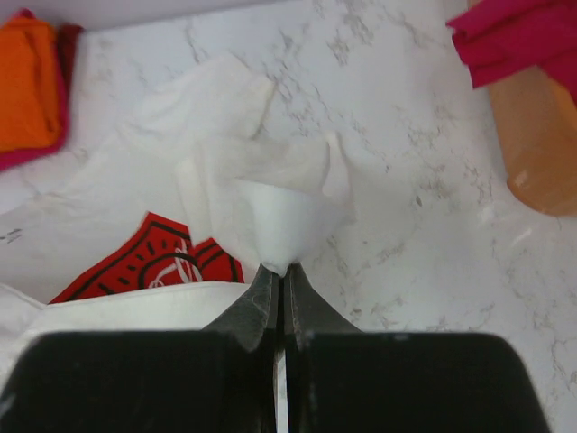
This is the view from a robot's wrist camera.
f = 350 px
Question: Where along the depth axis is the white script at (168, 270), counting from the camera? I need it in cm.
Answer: It's about 46.3 cm away.

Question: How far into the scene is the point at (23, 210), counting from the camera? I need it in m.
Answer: About 0.547 m.

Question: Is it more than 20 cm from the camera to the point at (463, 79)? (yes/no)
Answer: yes

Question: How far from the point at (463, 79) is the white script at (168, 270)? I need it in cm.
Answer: Roughly 45.6 cm in a straight line.

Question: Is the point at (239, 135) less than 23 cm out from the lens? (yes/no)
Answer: no

